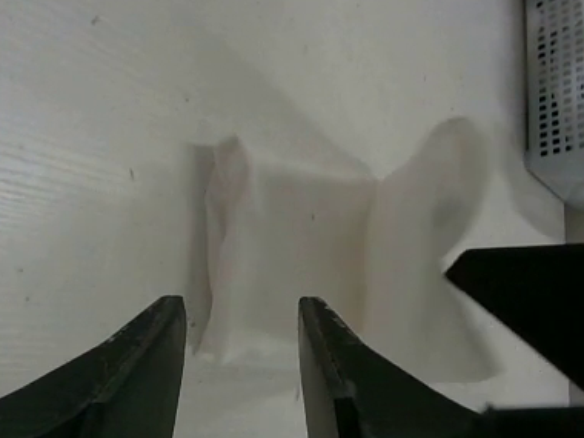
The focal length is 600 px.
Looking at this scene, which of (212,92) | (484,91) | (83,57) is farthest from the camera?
(484,91)

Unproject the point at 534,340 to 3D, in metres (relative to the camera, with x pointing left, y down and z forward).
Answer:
(-0.081, 0.041, 0.203)

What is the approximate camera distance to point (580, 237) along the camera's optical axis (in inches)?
32.44

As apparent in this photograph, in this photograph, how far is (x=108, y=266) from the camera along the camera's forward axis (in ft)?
0.777

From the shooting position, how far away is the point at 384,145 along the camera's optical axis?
42.8cm

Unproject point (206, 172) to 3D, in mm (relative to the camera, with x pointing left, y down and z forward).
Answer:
(41, -22, 286)

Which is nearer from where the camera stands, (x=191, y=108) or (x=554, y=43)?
(x=191, y=108)

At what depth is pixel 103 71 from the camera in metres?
0.244

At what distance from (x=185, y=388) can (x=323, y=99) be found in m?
0.195

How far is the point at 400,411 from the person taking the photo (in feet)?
0.253

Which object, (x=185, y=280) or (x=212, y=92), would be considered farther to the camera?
(x=212, y=92)

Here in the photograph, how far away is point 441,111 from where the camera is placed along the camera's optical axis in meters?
0.509

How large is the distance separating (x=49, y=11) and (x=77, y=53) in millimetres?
18

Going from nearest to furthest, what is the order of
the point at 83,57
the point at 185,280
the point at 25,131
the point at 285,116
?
the point at 25,131 → the point at 83,57 → the point at 185,280 → the point at 285,116

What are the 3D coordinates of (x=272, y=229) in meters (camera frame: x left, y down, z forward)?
(0.011, 0.006, 0.321)

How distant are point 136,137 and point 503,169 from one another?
459 millimetres

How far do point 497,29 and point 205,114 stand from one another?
1.488 feet

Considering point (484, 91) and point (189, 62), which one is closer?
point (189, 62)

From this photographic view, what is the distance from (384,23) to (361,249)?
171 mm

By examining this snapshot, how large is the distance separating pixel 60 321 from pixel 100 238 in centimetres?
3.6

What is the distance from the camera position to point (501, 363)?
1.890 ft

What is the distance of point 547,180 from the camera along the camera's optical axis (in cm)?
68.5

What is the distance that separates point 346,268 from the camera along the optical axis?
1.226 feet
